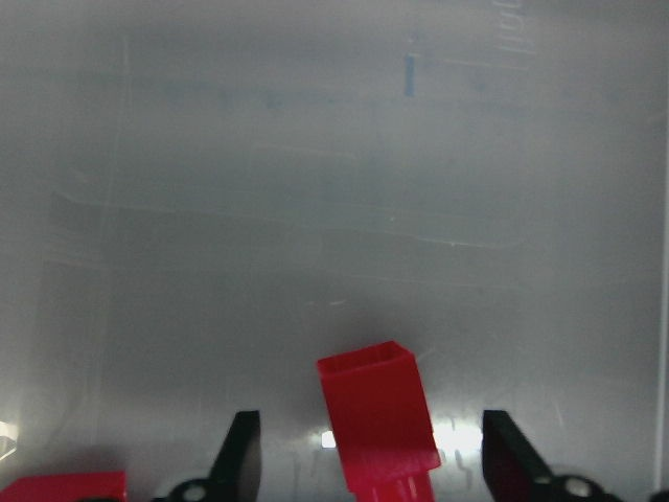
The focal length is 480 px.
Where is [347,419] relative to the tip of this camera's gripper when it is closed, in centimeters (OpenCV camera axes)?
(-0.9, -0.6, -1.0)

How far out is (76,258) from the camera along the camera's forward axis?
0.180m

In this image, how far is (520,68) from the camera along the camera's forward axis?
0.204 m

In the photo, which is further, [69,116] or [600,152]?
[600,152]

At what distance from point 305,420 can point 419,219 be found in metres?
0.091

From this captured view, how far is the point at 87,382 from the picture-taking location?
0.178 m

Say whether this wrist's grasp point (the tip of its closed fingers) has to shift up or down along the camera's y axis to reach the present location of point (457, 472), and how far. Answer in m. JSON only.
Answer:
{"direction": "down", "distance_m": 0.029}

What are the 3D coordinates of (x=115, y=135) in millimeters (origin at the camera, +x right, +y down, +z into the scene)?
(-85, -44, 184)

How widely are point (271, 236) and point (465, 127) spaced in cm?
9.2

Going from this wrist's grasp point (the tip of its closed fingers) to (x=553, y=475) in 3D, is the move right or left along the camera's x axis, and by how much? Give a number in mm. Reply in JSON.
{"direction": "right", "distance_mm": 38}

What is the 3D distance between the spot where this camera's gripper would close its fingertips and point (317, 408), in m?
0.033

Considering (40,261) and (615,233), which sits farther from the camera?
(615,233)

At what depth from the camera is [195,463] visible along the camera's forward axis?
0.180 metres

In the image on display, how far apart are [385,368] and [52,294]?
12.5 centimetres

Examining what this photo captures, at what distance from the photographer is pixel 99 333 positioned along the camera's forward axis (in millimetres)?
179

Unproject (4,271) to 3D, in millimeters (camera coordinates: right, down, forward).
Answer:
(-123, 8, 177)

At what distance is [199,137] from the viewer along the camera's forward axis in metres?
0.187

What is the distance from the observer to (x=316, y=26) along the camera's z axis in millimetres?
195

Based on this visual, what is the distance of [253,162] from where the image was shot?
0.189 meters

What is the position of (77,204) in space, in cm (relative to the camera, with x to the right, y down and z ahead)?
(-9.8, -1.7, 18.1)

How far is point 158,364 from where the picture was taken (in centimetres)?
18.1

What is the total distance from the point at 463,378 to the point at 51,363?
0.513ft

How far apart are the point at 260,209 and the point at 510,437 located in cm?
11.7

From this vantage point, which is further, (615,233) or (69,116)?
(615,233)

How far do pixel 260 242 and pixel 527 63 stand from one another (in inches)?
5.30
